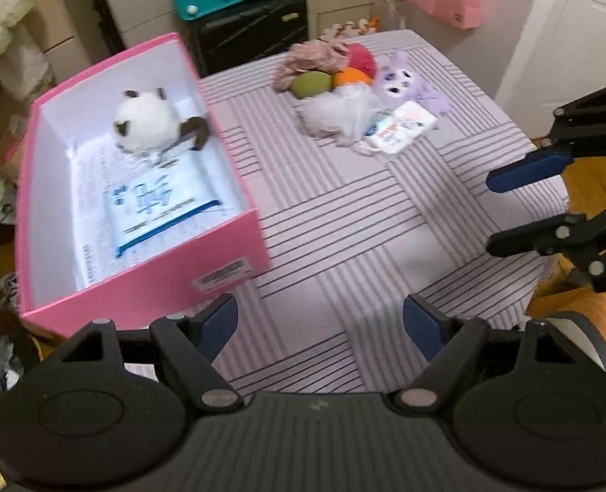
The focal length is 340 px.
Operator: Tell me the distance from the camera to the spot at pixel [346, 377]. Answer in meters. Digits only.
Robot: 0.269
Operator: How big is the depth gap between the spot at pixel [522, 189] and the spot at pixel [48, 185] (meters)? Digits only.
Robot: 0.049
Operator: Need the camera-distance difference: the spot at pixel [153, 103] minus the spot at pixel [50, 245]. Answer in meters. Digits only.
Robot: 0.068
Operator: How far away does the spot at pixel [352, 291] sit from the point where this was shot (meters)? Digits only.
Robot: 0.301
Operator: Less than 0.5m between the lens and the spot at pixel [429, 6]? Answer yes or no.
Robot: no
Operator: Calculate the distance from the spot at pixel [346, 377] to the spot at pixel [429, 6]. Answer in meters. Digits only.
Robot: 1.106
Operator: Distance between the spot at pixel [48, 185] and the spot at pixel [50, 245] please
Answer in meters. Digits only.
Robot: 0.079
